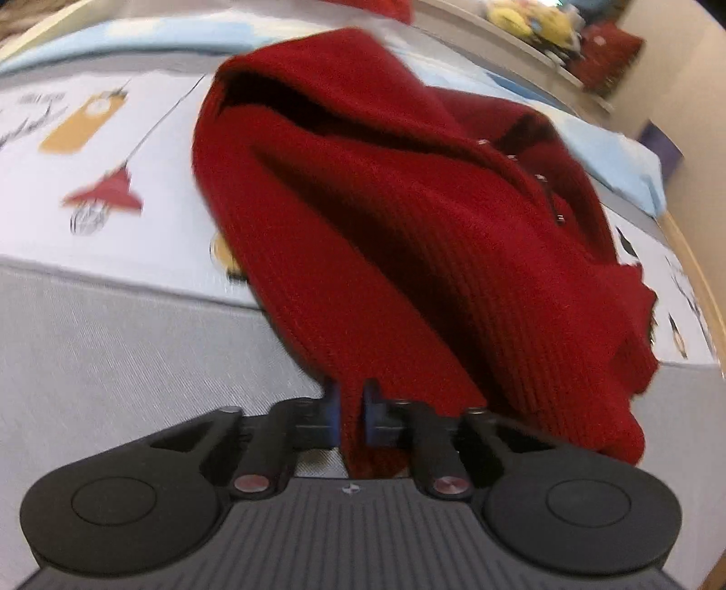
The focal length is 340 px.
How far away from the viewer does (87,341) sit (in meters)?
0.150

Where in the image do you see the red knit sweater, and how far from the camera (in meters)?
(409, 218), 0.193 meters

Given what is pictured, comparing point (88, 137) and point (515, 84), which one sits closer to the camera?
point (88, 137)

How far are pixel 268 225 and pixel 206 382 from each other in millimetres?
106

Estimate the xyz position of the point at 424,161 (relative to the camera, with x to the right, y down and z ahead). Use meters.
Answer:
(0.055, -0.111, 0.244)

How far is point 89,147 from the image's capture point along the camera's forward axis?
0.220 metres

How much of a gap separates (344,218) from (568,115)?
2.676ft

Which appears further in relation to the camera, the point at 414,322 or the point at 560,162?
the point at 560,162

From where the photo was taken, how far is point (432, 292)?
0.193 metres

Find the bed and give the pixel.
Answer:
(114, 327)

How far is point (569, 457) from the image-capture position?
0.061 metres

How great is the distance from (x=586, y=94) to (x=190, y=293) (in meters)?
1.564

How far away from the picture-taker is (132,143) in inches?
9.33

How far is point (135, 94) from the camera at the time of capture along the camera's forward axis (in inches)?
10.98

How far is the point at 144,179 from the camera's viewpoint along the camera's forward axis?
220mm

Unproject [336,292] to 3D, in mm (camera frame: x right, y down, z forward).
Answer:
(-10, -7, 197)

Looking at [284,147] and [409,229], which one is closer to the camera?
[409,229]

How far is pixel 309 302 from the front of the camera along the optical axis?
0.191 meters

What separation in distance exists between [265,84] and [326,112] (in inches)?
2.92
